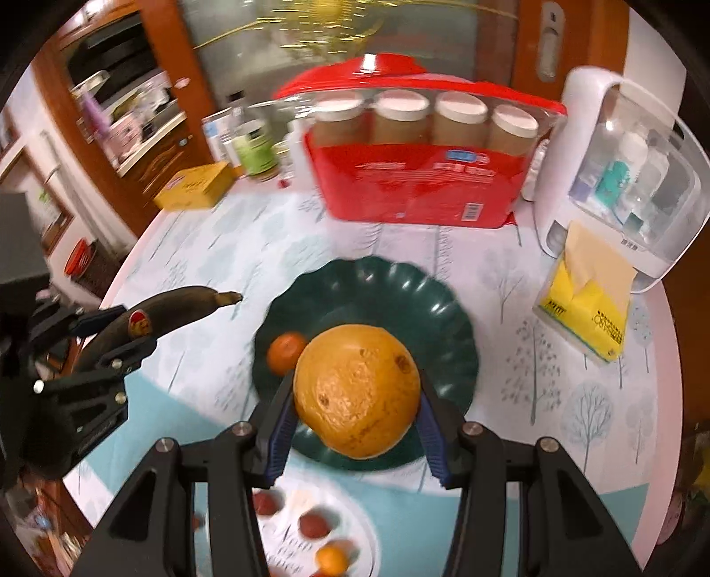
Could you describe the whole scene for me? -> Two black robot grippers are working over a table with a tree-patterned cloth, one holding a round orange-yellow item above a scalloped dark green plate and the other holding a banana. A small orange fruit sits on the plate, and more small fruits lie on a white plate at the bottom. Around the back and sides are a red package of lidded jars, a yellow box, a yellow tissue pack and a white appliance with a clear front.
Which has the larger distance to the camera, the green plate @ column 448, row 311 or the large orange @ column 357, row 391? -> the green plate
Range to the spot at column 566, row 245? -> 9.5 inches
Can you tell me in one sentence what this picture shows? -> A robot gripper holds a round orange-yellow item over a dark green plate on a table, while another black gripper on the left holds a banana.
How far is the spot at column 255, row 302 from where the picture was taken? -> 13.6 inches
If I'm looking through this camera, how far away is the spot at column 302, row 288? -> 12.6 inches
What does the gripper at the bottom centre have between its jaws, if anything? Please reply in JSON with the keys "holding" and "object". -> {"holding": true, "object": "a large, round, orange-yellow item that looks like a fruit"}
